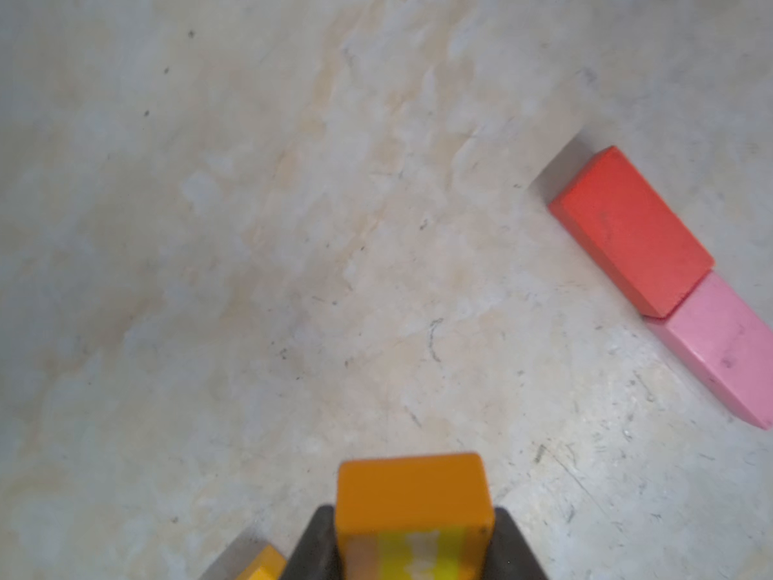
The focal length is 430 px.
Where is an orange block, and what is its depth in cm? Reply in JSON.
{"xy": [610, 208], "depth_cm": 15.9}
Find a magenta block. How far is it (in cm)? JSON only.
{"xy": [722, 340], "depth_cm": 16.4}
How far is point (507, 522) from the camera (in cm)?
8.5
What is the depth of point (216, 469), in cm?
17.0
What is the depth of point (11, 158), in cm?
16.1
